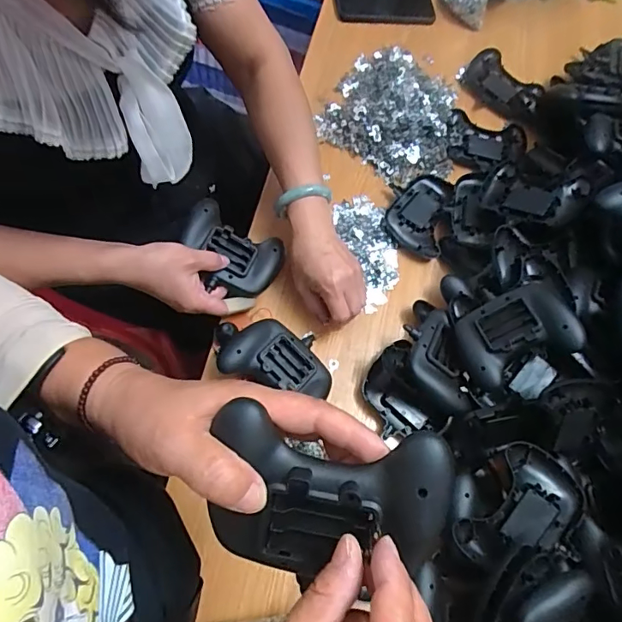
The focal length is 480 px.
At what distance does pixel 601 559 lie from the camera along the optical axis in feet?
1.50

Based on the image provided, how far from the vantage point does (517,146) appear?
2.543ft

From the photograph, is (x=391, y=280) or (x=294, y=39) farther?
(x=294, y=39)

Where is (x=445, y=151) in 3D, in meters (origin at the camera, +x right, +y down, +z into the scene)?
(0.208, -0.246, 0.745)

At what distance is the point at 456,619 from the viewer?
48.1cm

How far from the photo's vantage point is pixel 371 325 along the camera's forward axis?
0.62 m

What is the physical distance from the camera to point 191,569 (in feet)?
1.20

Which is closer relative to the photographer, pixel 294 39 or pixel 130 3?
pixel 130 3

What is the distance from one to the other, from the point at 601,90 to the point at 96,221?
721mm

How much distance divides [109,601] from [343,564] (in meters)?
0.11

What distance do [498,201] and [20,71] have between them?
1.804ft

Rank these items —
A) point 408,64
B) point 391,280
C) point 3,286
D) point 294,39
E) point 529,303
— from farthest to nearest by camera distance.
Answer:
point 294,39
point 408,64
point 391,280
point 529,303
point 3,286

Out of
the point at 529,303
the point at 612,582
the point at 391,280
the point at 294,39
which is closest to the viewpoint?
the point at 612,582

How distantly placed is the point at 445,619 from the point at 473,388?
0.23 m

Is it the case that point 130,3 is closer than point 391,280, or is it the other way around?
point 130,3

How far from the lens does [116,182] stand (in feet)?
1.63

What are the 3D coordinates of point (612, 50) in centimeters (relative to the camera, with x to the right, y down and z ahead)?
(53.5, -46.2, 85.9)

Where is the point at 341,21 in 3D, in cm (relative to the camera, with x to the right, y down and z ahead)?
(5.6, -53.6, 89.6)

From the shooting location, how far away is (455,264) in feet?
2.19

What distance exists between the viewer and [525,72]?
922 mm

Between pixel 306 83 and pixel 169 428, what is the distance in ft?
2.46

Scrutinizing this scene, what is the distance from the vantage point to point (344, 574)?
216 mm

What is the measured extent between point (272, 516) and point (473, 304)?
0.42 m
